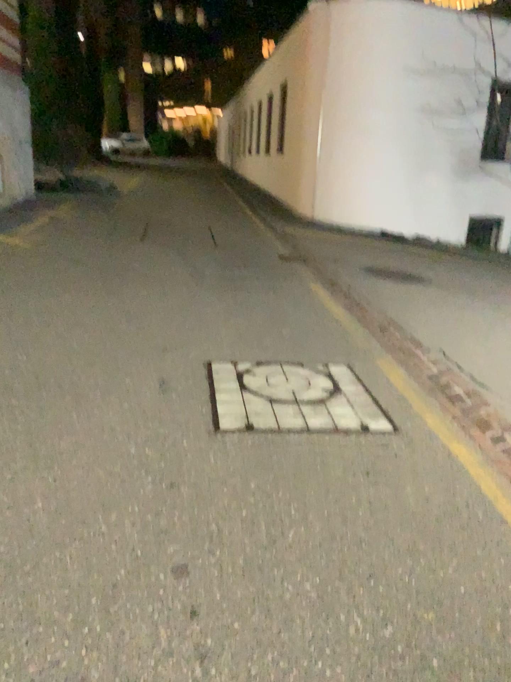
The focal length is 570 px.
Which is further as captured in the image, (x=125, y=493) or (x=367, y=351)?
(x=367, y=351)

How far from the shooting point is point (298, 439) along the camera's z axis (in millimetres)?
3271

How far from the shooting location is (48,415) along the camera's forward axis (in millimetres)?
3314

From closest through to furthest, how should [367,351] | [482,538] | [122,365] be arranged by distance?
[482,538]
[122,365]
[367,351]

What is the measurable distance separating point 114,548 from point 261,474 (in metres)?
0.87

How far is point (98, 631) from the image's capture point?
190 centimetres

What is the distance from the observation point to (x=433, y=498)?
2.81 m

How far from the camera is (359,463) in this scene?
3064mm

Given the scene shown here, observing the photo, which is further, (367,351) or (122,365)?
(367,351)

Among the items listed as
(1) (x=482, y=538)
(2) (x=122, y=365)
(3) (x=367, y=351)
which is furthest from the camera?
(3) (x=367, y=351)

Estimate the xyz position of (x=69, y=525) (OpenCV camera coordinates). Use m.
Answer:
(-0.79, 0.81, 2.42)

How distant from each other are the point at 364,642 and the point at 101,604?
93cm

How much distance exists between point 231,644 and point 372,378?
260cm

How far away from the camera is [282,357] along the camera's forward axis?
453cm

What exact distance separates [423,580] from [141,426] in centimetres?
174

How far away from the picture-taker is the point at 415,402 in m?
3.86

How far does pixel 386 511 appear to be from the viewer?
2.67 metres

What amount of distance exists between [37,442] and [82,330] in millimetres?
1854

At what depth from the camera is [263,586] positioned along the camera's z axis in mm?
2164

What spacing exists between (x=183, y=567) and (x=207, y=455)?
0.87 m

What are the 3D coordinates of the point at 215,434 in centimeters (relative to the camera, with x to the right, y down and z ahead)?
(-22, 58, 328)

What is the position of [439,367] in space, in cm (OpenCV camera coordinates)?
(146, 27, 449)

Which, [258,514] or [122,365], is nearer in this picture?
[258,514]
